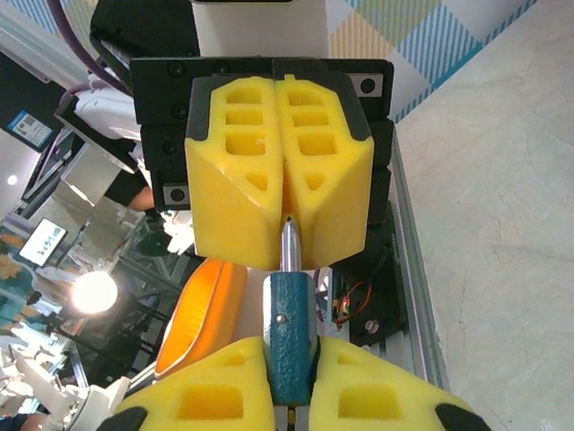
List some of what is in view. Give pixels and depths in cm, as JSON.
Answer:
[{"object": "small blue padlock", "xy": [289, 336], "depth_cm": 7.7}]

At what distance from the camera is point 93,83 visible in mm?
428

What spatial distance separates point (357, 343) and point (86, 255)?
3.262 m

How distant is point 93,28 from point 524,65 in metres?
0.458

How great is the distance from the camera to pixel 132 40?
20.6 cm

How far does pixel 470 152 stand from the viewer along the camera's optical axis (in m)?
0.454

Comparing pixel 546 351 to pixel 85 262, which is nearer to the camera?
pixel 546 351

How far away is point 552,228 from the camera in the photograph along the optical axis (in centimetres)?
31.8

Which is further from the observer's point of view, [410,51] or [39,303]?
[39,303]

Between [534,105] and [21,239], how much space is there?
387.9 cm

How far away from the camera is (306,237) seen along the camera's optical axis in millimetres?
90

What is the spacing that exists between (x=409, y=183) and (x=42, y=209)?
3471 mm

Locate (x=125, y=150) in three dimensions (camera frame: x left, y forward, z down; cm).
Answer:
(18.9, 46.8, -7.6)

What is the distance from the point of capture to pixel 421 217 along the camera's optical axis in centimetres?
45.9

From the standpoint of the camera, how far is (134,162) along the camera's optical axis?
1.576 ft

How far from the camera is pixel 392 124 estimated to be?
165 mm

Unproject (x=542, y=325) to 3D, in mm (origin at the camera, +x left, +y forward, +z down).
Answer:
(-178, 283, 77)

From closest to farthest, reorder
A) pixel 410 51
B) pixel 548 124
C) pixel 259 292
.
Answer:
pixel 548 124, pixel 410 51, pixel 259 292
